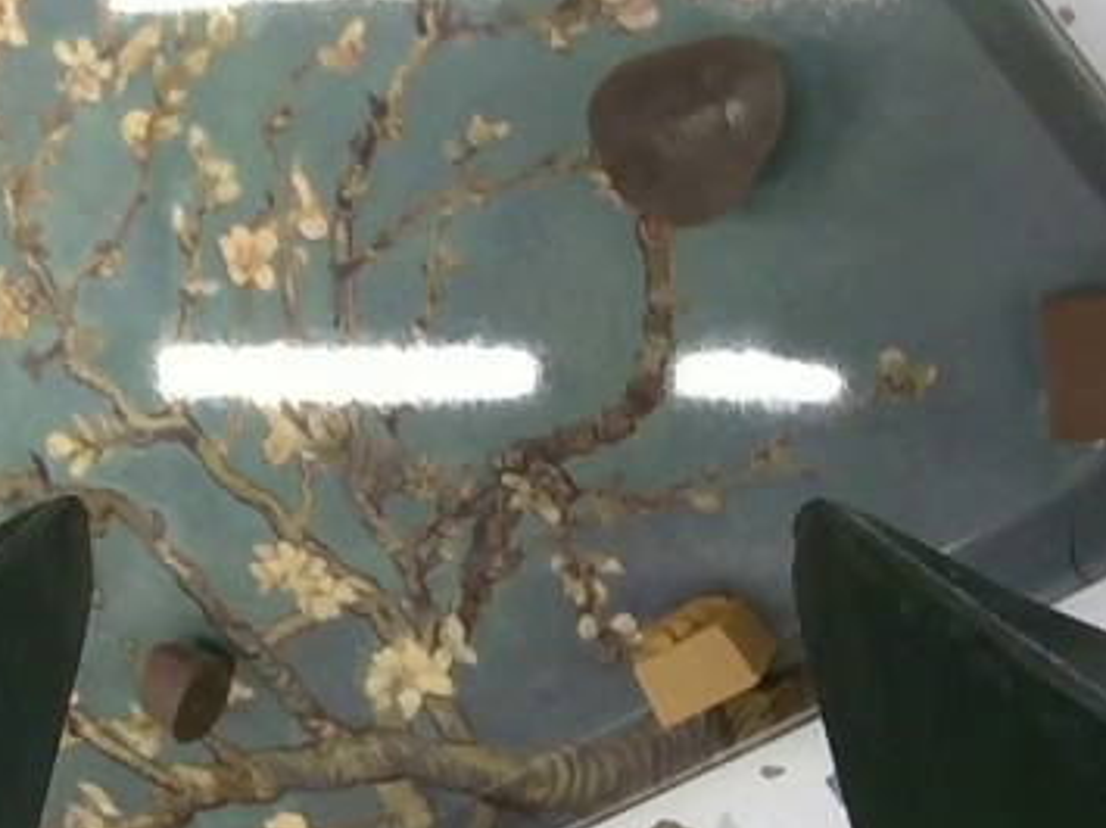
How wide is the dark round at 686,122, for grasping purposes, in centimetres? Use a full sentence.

The breadth of the dark round at 686,122 is about 3.2 cm.

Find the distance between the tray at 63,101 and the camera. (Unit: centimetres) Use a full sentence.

Seen from the camera, the tray at 63,101 lies at a depth of 27.8 cm.

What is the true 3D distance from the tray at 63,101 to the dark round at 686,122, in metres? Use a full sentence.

The real-world distance between the tray at 63,101 and the dark round at 686,122 is approximately 0.151 m.

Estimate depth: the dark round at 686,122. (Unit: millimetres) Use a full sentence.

From the viewpoint of this photo, the dark round at 686,122 is 200 mm away.

